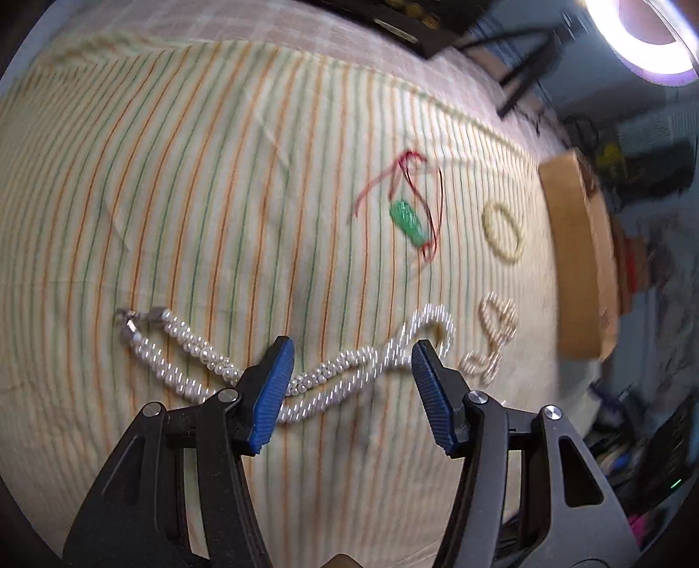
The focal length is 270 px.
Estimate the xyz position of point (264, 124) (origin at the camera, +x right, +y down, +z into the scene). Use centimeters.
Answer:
(-4.5, -8.0, 12.1)

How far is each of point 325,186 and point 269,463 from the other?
0.143 meters

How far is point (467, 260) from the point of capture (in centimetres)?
17.6

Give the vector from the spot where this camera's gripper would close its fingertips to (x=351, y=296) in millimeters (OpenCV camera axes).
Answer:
(1, -25, 2)

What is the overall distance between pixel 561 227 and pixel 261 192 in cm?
31.9

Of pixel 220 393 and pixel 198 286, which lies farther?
pixel 198 286

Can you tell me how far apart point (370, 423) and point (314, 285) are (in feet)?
0.262

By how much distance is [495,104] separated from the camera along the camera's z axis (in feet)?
0.853

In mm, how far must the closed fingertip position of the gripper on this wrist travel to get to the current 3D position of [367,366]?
15

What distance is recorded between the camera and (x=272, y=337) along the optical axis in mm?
113

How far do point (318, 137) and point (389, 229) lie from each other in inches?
2.59

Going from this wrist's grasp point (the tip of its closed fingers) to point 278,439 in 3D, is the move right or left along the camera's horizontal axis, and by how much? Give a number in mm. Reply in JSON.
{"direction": "left", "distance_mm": 34}

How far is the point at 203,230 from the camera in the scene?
10.3cm

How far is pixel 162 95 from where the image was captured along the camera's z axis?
0.305 ft

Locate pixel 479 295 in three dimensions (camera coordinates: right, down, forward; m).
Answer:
(0.093, 0.014, 0.178)

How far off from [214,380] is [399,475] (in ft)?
0.412

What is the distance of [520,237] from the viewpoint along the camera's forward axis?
0.712 ft

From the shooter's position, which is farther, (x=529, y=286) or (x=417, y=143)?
(x=529, y=286)

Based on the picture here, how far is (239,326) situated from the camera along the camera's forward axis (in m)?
0.106

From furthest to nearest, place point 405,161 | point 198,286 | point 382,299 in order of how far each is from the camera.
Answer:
1. point 405,161
2. point 382,299
3. point 198,286

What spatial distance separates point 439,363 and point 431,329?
0.198ft

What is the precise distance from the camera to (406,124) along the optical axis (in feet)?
0.550

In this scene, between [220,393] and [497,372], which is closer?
[220,393]

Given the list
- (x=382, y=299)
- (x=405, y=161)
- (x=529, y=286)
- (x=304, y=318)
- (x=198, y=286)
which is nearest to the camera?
(x=198, y=286)

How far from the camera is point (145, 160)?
0.090m

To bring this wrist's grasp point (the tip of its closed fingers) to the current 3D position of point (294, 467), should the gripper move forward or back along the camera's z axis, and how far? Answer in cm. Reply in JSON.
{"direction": "back", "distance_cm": 2.2}

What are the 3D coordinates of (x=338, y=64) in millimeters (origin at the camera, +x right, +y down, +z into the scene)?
(-9, -151, 148)
